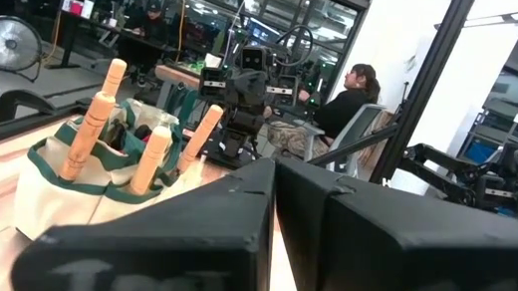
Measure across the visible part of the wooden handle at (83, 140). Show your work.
Actual size ≈ 9.0 cm
Opposite edges: (65, 178), (108, 93)
Size in pixels = √((108 - 65)² + (178 - 93)²) = 95 px
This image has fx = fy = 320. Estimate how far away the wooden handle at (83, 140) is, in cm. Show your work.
Depth = focal length · actual size / size in pixels = 320 · 9.0 / 95 = 30.3 cm
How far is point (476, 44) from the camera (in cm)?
410.5
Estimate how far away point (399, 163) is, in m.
0.775
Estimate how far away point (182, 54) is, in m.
4.624
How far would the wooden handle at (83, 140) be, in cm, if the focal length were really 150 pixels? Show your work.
Depth = focal length · actual size / size in pixels = 150 · 9.0 / 95 = 14.2 cm
